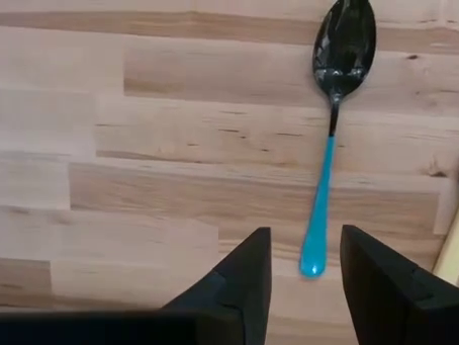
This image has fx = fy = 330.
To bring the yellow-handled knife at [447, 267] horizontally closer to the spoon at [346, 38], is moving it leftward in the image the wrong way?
no
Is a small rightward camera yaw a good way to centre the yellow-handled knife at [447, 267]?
yes
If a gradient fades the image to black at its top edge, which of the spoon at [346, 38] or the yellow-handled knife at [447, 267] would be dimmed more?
the spoon
